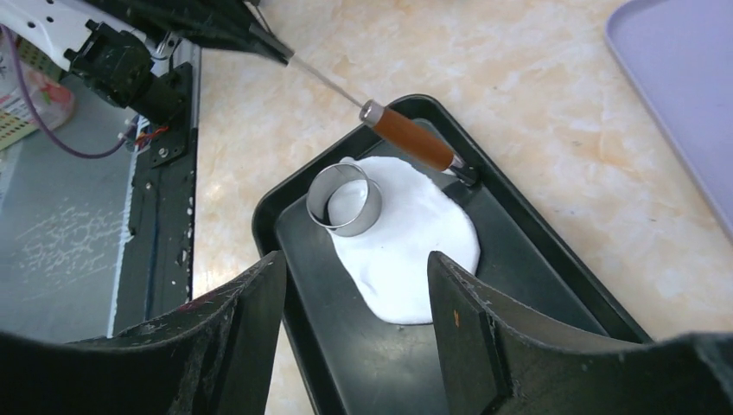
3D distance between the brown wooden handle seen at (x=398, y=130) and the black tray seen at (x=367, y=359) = 7.8 in.
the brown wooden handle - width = 0.9 in.
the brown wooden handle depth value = 10.9 in.
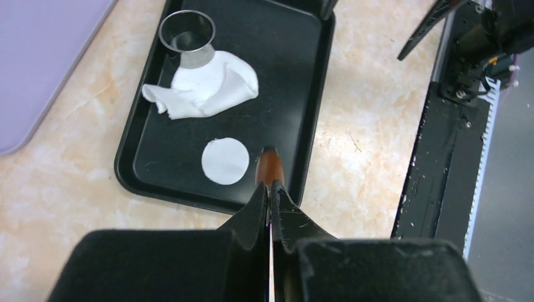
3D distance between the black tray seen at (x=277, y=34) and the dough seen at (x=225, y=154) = 7.9 in.
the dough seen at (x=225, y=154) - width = 2.5 in.
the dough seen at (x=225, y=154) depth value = 14.7 in.
